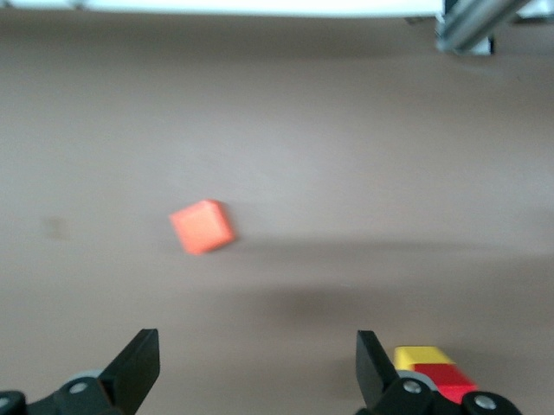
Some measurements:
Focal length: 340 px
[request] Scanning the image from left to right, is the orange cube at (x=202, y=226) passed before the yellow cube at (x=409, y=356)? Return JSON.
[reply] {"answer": "yes"}
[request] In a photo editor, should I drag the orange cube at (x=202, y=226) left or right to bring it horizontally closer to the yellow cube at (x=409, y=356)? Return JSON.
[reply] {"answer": "right"}
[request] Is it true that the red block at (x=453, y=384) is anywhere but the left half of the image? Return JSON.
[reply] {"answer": "yes"}
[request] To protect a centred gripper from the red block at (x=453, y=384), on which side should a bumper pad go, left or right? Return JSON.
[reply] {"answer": "right"}
